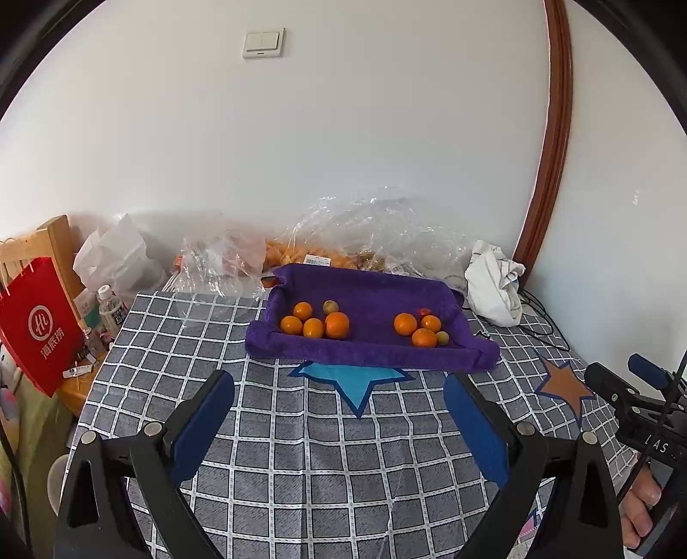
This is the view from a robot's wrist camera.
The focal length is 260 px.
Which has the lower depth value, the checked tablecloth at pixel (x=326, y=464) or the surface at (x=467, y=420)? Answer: the surface at (x=467, y=420)
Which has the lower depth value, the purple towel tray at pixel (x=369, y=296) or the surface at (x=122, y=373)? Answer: the surface at (x=122, y=373)
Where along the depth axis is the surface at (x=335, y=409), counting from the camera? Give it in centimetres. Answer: 30.9 centimetres
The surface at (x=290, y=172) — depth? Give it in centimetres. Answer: 54.0 centimetres
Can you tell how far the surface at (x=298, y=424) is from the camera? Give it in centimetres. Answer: 28.5 centimetres
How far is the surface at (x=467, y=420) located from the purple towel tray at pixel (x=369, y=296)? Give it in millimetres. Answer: 432 millimetres
